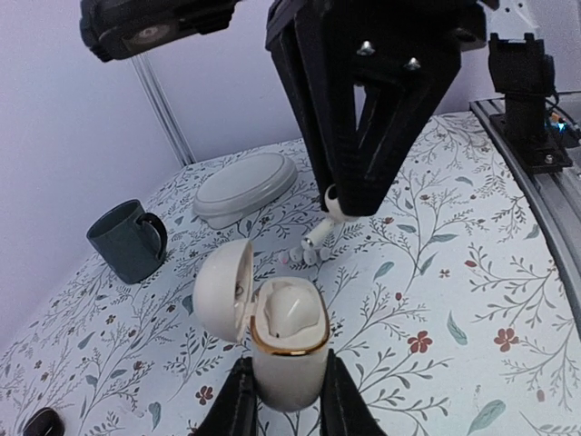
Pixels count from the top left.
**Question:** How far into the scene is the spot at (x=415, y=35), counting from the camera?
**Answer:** 94 mm

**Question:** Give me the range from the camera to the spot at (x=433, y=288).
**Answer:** 227 mm

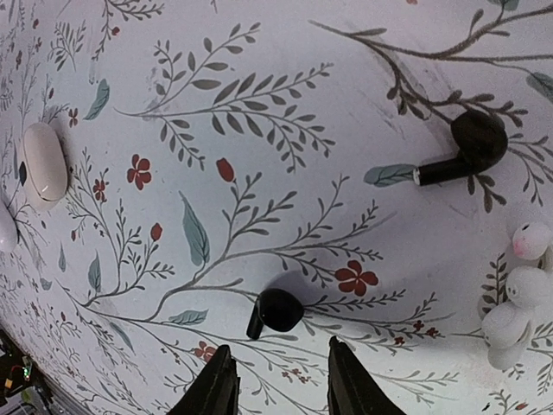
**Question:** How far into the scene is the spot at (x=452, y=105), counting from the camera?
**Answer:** 78 mm

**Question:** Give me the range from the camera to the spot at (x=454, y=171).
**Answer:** 78 mm

